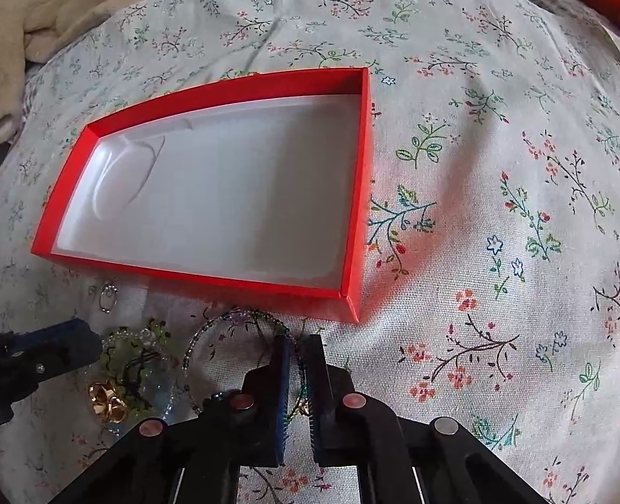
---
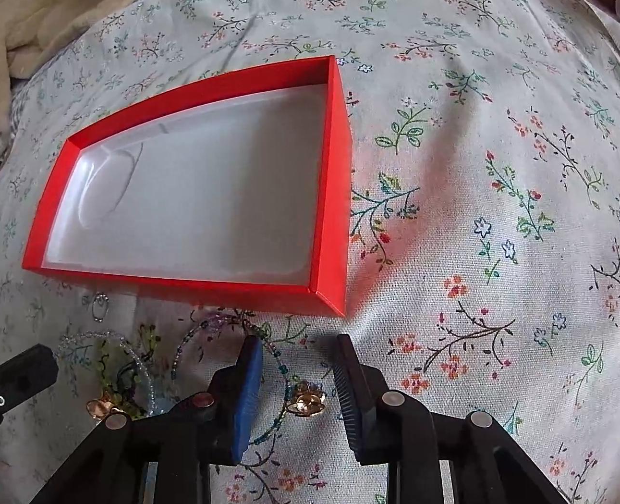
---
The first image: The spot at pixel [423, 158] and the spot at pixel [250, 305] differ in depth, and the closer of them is the spot at pixel [250, 305].
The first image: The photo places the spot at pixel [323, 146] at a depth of 0.11 m.
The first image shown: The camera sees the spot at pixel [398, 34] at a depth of 0.21 m.
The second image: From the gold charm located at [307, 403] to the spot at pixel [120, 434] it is 0.08 m.
